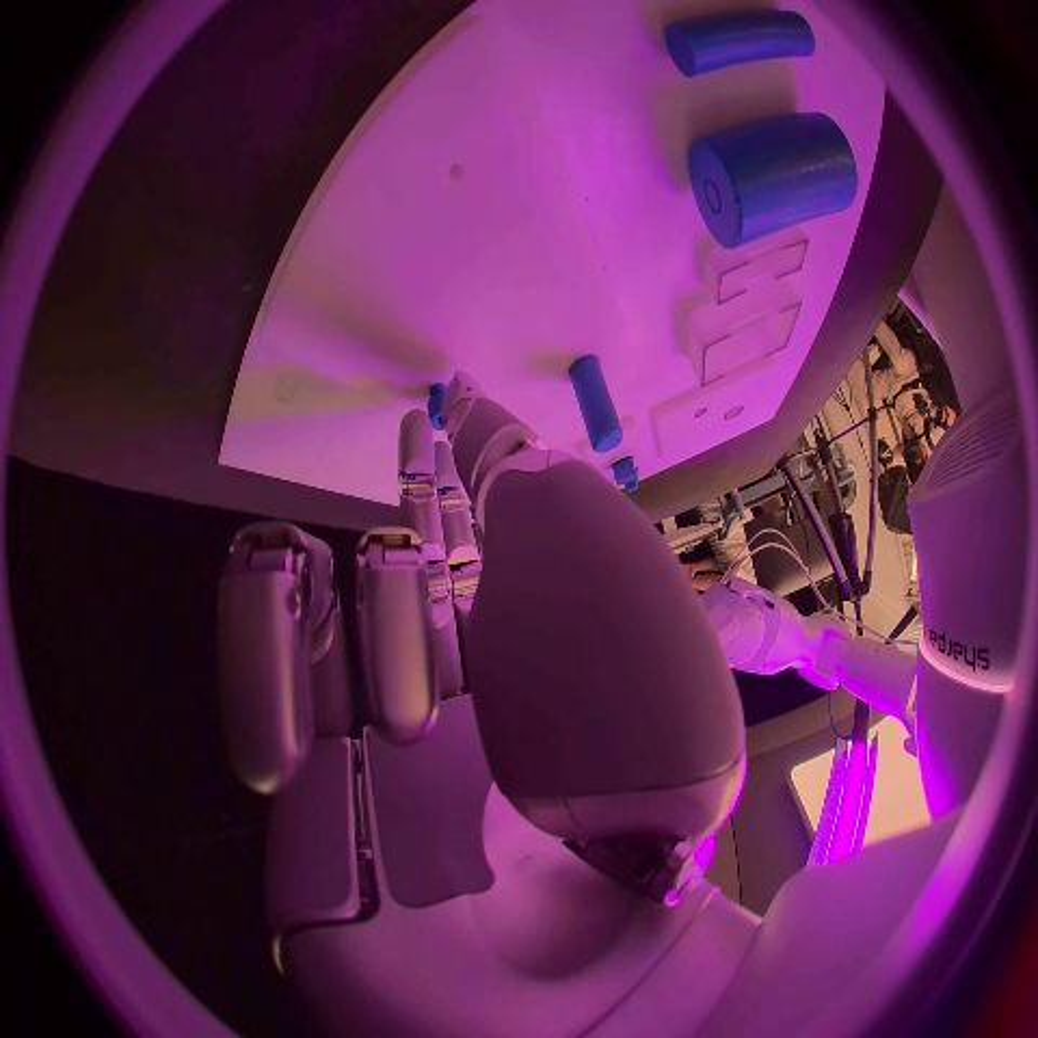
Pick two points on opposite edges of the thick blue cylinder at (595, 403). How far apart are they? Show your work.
True size ~ 4.2 cm
Edges: (580, 358), (610, 448)
Apparent size = sqrt((610 - 580)**2 + (448 - 358)**2) = 95 px
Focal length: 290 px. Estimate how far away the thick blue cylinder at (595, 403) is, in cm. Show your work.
Distance = focal length * true size / apparent size = 290 * 4.2 / 95 = 12.8 cm
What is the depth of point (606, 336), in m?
0.14
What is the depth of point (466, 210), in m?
0.08
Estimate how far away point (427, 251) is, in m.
0.09
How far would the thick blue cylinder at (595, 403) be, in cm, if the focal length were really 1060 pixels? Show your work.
Distance = focal length * true size / apparent size = 1060 * 4.2 / 95 = 46.9 cm
